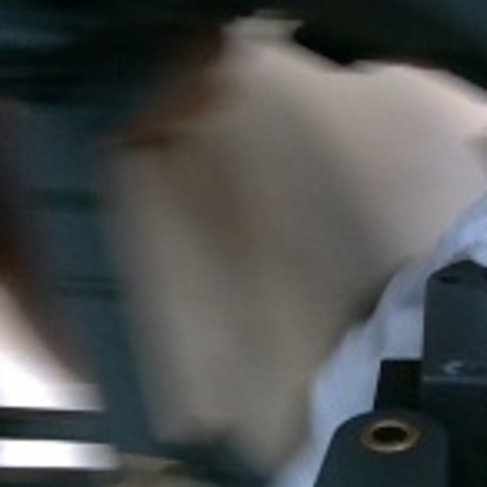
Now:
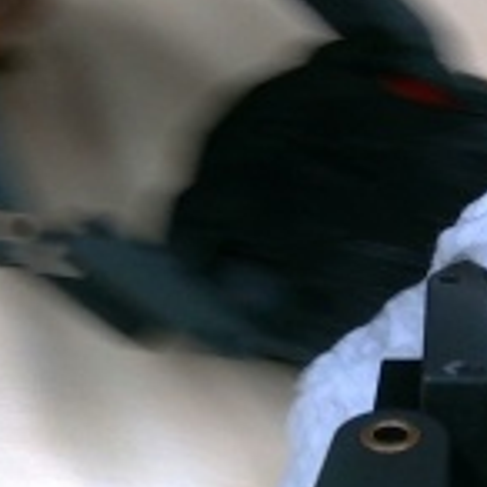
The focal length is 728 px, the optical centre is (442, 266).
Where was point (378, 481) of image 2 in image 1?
on the gripper
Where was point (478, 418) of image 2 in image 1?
on the gripper
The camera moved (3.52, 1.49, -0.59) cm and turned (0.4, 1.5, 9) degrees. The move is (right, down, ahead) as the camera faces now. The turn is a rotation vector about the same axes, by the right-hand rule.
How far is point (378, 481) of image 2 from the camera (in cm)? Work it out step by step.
Same point in image 1: it moves with the camera, so can't triangulate
Depth by eye ≈ 6.1 cm
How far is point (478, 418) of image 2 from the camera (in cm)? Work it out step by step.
Same point in image 1: it moves with the camera, so can't triangulate
Depth by eye ≈ 7.1 cm
